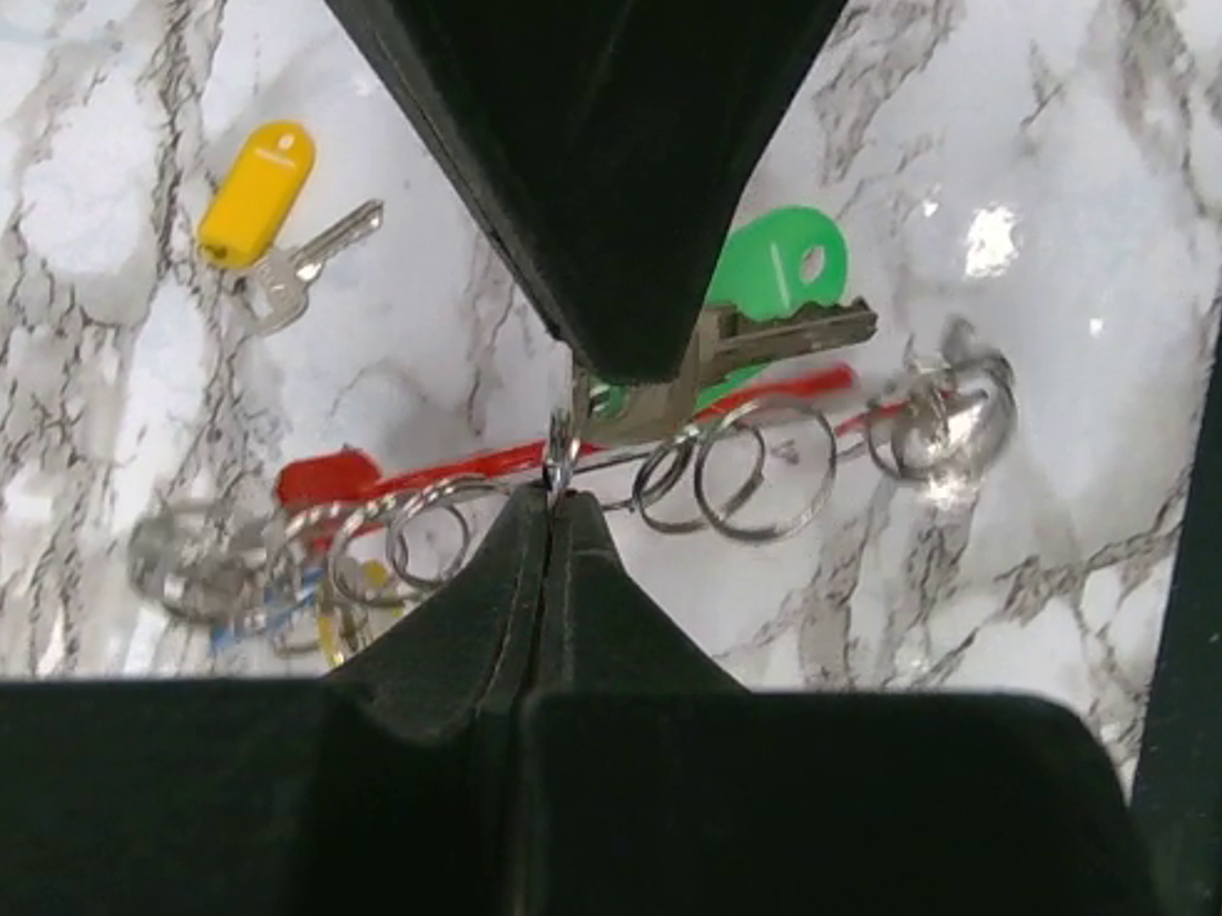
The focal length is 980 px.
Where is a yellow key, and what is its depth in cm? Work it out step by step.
Pixel: (275, 165)
Edges: (217, 265), (296, 124)
Span in pixels = √((296 − 217)² + (265 − 124)²) = 162 px
True span ≈ 4.9 cm
Depth = focal length × true span ÷ span in pixels = 980 × 4.9 ÷ 162 = 29.6 cm
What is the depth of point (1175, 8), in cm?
28.5
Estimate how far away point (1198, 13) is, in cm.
28.4
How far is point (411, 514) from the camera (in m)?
0.276
